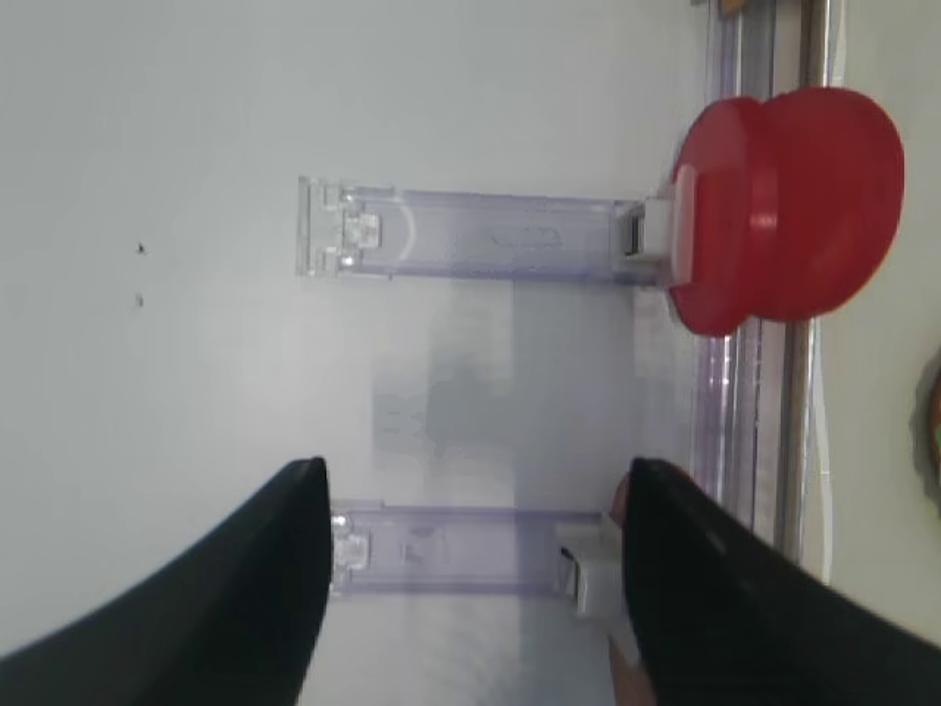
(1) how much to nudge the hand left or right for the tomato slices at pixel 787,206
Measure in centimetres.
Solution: 10.6 cm right
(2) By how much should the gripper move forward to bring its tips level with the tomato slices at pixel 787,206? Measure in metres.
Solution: 0.136 m
